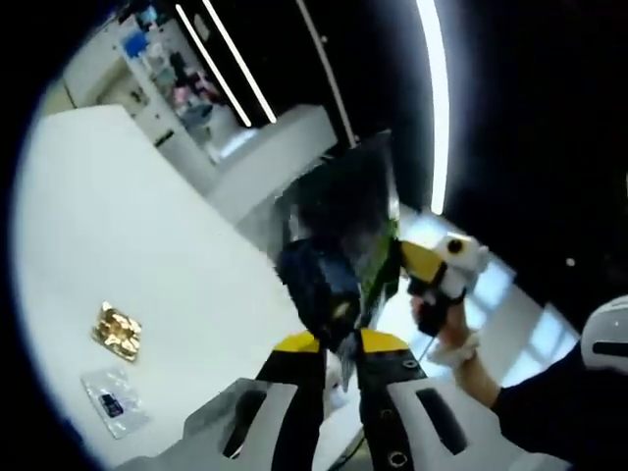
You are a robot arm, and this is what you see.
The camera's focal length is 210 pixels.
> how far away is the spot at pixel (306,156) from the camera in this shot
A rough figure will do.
9 feet
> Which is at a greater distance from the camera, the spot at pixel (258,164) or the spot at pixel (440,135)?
the spot at pixel (258,164)
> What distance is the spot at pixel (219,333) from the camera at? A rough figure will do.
1 foot
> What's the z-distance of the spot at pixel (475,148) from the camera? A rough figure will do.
6 feet
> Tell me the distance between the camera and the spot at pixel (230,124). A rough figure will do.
13 feet
